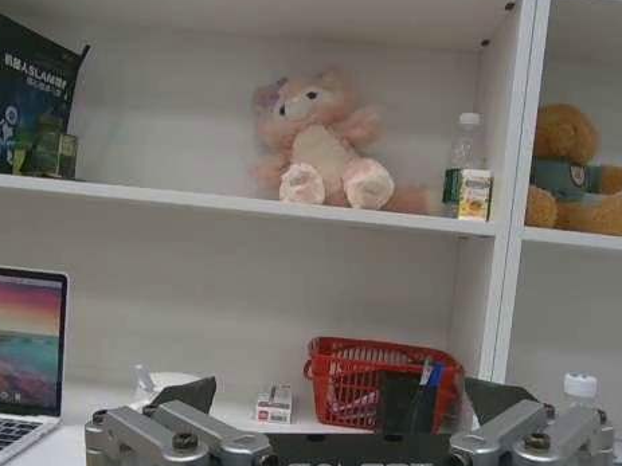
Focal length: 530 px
In three-dimensional space, how far apart are pixel (218, 86) and pixel (529, 132)? Answer: About 573 mm.
Distance from camera: which is greater, pixel (40, 347) or pixel (145, 164)? Answer: Pixel (145, 164) is deeper.
Which is closer: pixel (218, 86), pixel (529, 132)? Answer: That's pixel (529, 132).
Report the depth value at pixel (67, 177). Answer: 924 mm, roughly.
How far does pixel (302, 363) lie from the point of view of this shot? Answer: About 998 mm from the camera.
